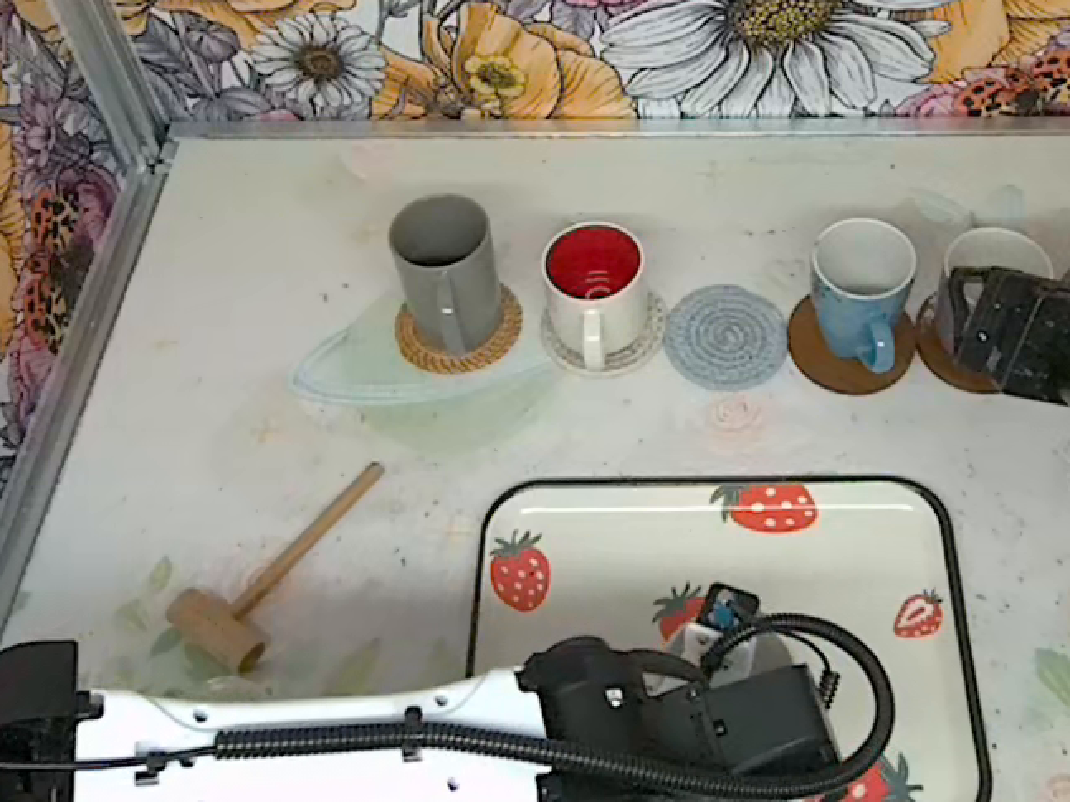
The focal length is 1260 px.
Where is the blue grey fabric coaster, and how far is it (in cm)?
(723, 336), 107.9 cm
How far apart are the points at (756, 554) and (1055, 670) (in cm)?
22.8
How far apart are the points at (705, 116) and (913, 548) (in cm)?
52.3
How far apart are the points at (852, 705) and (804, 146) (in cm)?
56.3
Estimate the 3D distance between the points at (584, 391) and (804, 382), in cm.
18.5
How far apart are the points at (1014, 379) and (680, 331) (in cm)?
40.8
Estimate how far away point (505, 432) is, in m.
1.031
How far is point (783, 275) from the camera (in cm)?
113.6
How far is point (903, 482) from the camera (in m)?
0.974
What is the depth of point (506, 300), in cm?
109.6
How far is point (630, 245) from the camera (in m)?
1.043
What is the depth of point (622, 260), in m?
1.041
